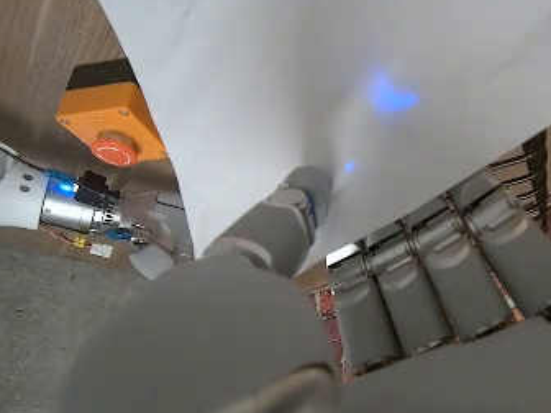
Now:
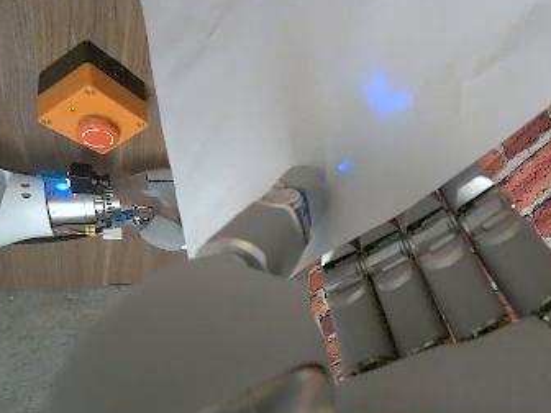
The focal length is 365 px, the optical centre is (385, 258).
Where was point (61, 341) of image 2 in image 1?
out of view
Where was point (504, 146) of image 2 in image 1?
hidden
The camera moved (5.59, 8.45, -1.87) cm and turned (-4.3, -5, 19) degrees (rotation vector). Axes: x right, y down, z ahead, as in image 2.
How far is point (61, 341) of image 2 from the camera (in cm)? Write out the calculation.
In image 1: out of view, so can't triangulate
Estimated depth ~ 71.3 cm
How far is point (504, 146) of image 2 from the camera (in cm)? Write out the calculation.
In image 1: hidden, so can't triangulate
Estimated depth ~ 62.3 cm
